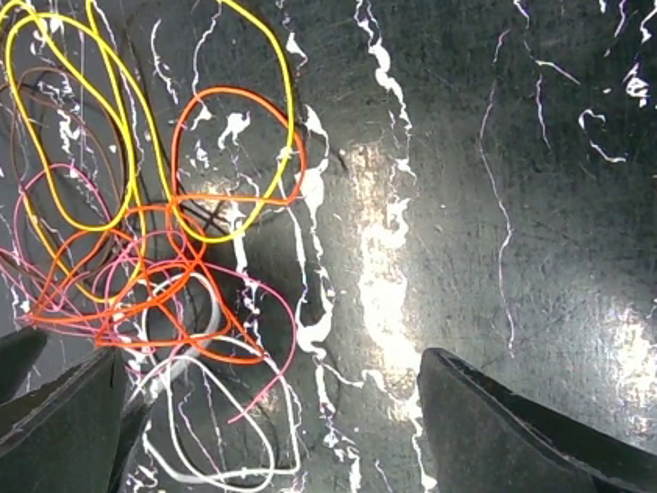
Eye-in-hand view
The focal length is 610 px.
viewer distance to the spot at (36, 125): 35 centimeters.
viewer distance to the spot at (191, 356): 35 centimeters.
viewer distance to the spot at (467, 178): 25 centimeters.
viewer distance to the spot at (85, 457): 11 centimeters.
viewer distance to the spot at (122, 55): 31 centimeters.
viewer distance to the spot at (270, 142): 29 centimeters.
